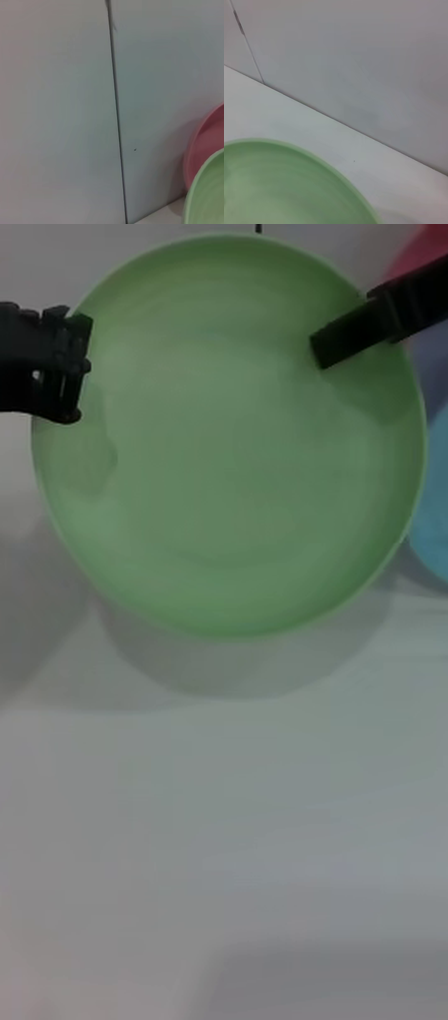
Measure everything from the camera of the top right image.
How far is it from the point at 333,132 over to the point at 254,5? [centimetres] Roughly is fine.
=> 24 cm
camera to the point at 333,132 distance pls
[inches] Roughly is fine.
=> 21 in
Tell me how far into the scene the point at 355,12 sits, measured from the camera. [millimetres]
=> 361 mm
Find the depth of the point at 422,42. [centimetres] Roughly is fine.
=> 33 cm
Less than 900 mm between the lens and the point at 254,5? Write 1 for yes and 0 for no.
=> 1
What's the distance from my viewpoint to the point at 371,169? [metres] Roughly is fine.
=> 0.46 m
